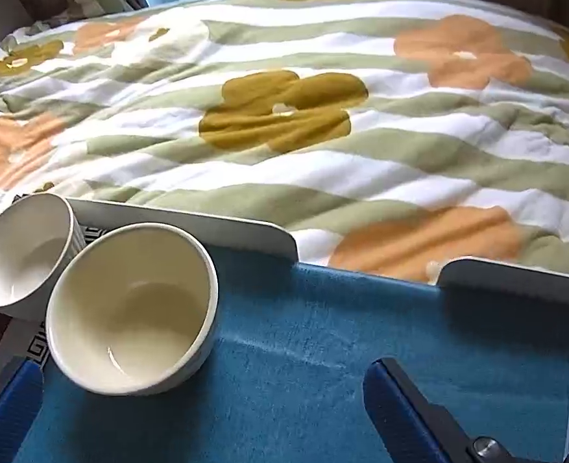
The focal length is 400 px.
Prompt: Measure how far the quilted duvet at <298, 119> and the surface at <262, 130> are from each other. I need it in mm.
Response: 62 mm or so.

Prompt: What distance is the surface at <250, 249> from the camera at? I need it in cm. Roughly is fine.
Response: I'd say 29 cm.

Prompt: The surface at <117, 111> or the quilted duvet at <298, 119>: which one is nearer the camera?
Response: It looks like the quilted duvet at <298, 119> is nearer.

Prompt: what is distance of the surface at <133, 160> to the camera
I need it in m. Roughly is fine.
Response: It's about 0.62 m away.

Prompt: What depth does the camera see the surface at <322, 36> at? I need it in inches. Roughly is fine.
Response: Roughly 31 in from the viewpoint.

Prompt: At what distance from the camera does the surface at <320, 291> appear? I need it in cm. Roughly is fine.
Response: About 27 cm.

